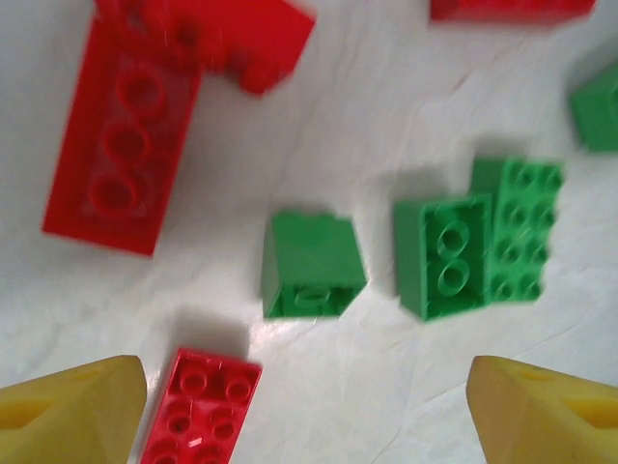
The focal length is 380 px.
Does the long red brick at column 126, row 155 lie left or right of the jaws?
left
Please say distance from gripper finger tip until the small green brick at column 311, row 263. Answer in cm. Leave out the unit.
4.6
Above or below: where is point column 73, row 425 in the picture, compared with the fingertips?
below
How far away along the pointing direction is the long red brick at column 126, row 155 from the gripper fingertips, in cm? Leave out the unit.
4.6
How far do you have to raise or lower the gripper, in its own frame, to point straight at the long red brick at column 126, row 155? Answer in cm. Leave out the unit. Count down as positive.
-4.3
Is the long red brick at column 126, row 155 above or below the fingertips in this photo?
above
